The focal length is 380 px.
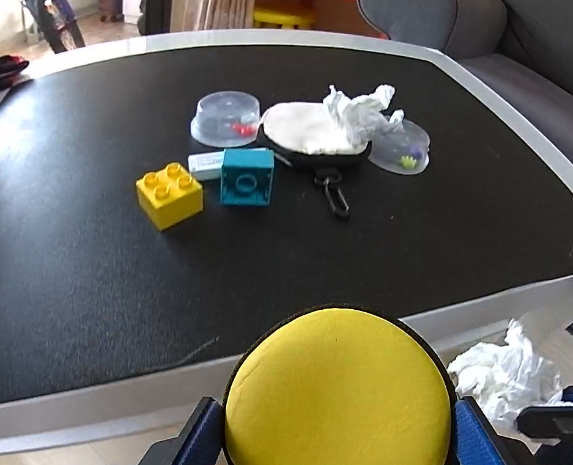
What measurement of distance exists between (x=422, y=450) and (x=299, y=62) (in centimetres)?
45.9

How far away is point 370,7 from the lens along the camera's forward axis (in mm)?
703

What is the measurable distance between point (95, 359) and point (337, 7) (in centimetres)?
173.8

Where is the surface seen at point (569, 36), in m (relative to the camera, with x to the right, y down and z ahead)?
(0.774, -0.641, 0.765)

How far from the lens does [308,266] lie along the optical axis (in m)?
0.21

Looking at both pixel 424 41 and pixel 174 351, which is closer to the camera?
pixel 174 351

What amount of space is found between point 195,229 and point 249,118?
0.11 m

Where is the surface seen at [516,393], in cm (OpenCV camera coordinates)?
(10.5, 7.0, 13.6)

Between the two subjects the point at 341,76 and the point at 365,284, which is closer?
the point at 365,284

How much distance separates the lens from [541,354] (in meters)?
0.70

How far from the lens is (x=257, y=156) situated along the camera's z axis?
0.23 metres

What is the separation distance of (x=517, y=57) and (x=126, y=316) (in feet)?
4.10

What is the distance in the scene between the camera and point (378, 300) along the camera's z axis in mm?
200

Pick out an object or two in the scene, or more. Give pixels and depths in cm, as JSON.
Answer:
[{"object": "black table", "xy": [90, 263], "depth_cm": 19.8}, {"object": "white pouch", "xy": [307, 132], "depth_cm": 28.0}, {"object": "round yellow zip pouch", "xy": [337, 422], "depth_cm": 9.6}, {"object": "yellow brick", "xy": [169, 193], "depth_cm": 21.5}, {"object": "teal brick", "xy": [247, 178], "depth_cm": 22.9}]

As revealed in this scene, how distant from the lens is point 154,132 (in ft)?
0.98

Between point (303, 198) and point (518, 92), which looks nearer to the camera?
point (303, 198)

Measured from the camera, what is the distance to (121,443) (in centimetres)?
50.0

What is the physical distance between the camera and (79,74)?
1.307 ft
